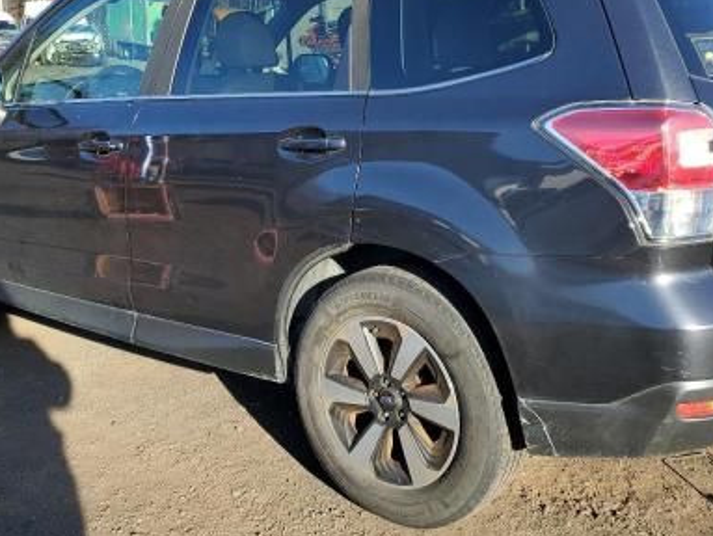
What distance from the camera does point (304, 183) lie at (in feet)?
9.68

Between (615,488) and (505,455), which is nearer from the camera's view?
(505,455)

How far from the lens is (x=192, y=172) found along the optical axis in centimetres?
325

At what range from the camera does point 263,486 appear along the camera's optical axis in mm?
3310

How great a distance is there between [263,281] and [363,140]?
65cm

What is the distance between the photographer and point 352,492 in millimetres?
3116

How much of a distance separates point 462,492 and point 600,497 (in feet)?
2.12

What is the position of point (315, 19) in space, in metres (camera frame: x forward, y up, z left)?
(3.17, 0.87, 0.14)

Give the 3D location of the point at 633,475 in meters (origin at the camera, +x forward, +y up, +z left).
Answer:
(3.34, -0.74, -0.99)

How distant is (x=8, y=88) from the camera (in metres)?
4.17

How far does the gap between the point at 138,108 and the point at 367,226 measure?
1.20 m

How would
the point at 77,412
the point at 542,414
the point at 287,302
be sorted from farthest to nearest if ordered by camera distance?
the point at 77,412
the point at 287,302
the point at 542,414

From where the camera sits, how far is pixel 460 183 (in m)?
2.61

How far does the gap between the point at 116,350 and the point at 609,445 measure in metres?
2.71

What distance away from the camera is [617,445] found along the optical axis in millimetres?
2600

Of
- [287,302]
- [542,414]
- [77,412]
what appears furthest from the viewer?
[77,412]

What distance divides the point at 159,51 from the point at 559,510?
2.22 meters

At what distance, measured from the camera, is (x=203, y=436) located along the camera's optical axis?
3.69 m

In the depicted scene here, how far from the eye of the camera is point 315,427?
10.3 ft

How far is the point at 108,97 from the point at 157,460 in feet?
4.71

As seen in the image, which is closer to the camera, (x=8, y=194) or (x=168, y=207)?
(x=168, y=207)

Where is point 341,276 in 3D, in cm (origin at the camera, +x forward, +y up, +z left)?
(307, -3, 5)
